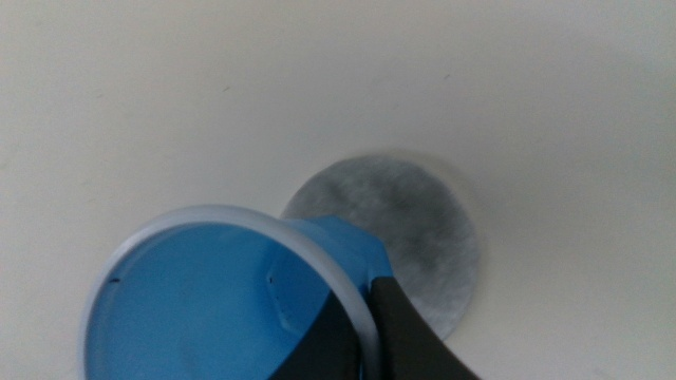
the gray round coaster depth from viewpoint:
0.20 m
